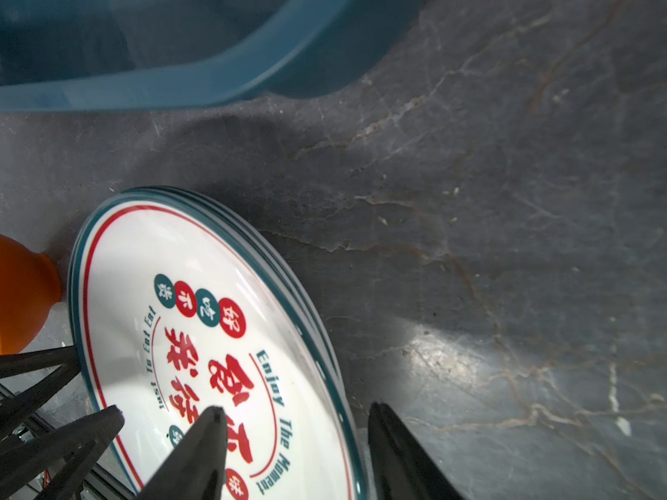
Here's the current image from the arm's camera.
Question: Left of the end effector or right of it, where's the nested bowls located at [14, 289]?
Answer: left

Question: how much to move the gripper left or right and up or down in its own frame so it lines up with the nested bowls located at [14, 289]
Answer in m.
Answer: left 0.219 meters; down 0.037 meters

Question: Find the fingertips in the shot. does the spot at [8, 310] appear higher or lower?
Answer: higher

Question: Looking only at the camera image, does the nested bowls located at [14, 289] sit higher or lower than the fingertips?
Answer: higher

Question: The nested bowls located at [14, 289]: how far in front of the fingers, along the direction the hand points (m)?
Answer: about 0.131 meters

